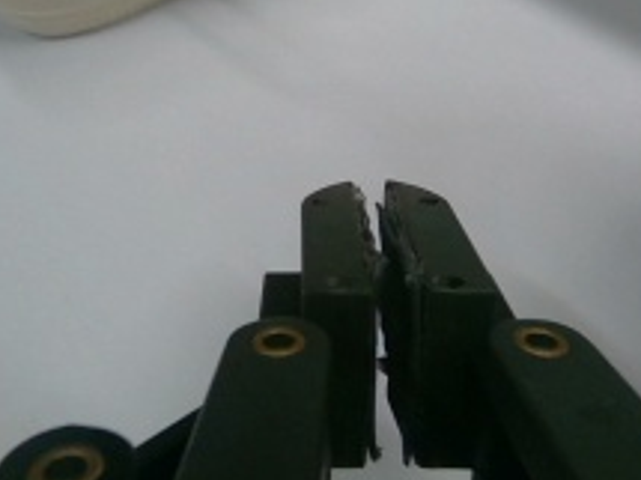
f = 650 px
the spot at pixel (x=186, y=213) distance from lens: 15.7 centimeters
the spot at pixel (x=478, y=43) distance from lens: 17.8 centimeters
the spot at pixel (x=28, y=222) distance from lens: 16.0 centimeters
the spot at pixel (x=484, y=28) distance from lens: 18.1 centimeters
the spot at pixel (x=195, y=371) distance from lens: 13.5 centimeters
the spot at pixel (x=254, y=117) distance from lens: 17.1 centimeters
